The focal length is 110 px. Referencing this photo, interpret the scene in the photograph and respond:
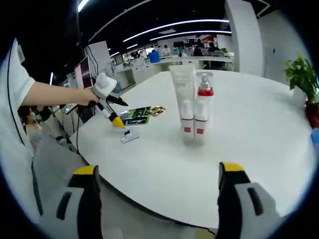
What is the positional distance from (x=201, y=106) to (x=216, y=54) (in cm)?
365.1

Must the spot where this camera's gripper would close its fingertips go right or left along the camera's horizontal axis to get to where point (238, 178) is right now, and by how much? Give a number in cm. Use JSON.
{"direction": "right", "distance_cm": 5.7}

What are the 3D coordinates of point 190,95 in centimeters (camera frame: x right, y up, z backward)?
(7.7, 5.7, -23.8)

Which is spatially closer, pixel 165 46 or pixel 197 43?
pixel 197 43

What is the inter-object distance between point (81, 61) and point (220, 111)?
88.8cm

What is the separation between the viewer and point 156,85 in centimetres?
72.7

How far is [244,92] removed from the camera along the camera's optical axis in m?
0.41

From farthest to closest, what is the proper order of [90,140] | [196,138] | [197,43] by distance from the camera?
1. [197,43]
2. [90,140]
3. [196,138]

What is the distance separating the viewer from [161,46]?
14.984 ft

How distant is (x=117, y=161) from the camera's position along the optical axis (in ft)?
0.85

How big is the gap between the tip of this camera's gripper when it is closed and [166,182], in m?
0.10

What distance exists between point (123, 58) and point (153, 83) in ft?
17.30

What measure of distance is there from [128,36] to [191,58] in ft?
12.57

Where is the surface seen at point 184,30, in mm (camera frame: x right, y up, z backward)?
(1321, 4458, -3782)

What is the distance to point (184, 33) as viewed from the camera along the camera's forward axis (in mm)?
3863

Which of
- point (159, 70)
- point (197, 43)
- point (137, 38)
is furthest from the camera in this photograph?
point (137, 38)

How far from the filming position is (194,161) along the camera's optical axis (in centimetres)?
21.6

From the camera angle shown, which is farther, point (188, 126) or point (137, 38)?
point (137, 38)

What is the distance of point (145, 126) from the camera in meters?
0.37

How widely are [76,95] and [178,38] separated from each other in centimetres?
572.6

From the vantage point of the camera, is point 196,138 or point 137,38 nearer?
point 196,138

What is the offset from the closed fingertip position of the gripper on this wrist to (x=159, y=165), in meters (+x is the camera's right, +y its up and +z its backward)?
(-0.009, -0.056, -0.101)

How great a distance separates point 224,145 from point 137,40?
6086 millimetres

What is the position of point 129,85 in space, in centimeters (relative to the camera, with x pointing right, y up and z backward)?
(-112.0, 126.7, -376.4)

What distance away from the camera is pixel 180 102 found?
0.26 metres

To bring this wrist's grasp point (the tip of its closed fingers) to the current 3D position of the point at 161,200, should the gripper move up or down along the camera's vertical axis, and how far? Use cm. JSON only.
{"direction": "down", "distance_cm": 10.4}

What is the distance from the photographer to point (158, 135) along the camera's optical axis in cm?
31.6
